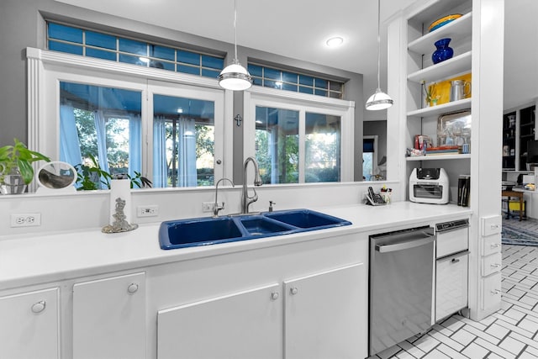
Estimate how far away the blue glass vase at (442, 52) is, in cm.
213.3
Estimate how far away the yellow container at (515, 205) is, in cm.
560.9
